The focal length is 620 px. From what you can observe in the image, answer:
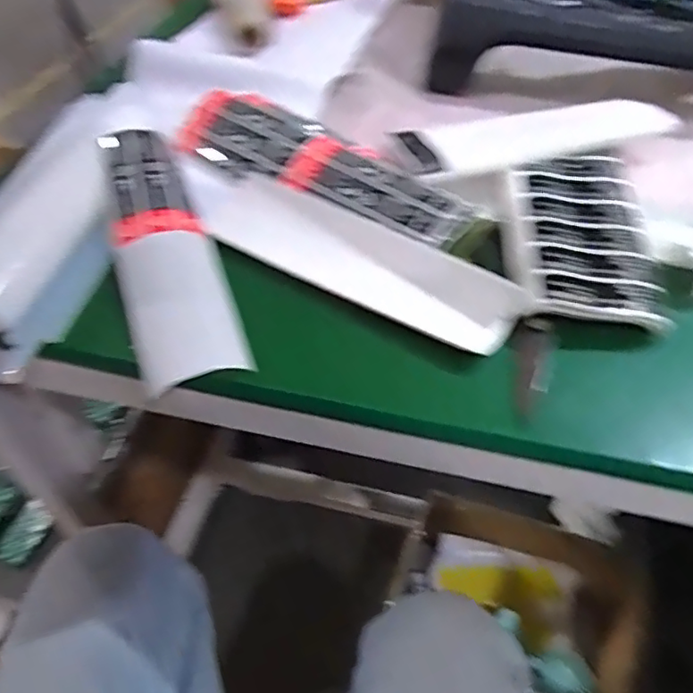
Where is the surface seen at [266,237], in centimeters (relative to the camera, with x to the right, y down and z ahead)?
(-6.7, -9.1, 51.5)

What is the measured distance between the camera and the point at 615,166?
19.74 inches

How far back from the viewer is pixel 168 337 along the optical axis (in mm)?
445

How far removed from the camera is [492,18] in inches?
22.09

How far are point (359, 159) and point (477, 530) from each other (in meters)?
0.726

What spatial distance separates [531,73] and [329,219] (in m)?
0.271

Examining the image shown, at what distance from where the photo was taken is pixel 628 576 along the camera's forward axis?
973mm

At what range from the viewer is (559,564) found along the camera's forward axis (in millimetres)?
1006

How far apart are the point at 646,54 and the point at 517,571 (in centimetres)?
78.9

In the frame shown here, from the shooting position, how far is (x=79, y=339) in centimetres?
40.8

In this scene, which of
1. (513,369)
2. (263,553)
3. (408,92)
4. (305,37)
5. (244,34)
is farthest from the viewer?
(263,553)

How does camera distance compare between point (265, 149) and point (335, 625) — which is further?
point (335, 625)

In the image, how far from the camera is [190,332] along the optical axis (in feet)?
1.514

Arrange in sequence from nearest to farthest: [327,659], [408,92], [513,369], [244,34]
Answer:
[513,369]
[408,92]
[244,34]
[327,659]

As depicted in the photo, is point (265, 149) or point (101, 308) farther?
point (265, 149)

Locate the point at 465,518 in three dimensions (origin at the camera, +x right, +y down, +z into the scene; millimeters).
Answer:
(197, 284, 1017)

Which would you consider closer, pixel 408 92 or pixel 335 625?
pixel 408 92

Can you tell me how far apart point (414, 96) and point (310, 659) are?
818 mm

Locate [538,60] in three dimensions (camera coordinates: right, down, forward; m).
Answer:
(0.182, -0.271, 0.583)

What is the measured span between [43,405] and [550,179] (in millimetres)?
500

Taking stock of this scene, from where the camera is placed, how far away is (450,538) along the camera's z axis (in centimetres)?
104.3

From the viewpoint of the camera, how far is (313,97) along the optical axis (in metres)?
0.714

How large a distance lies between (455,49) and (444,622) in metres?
0.512
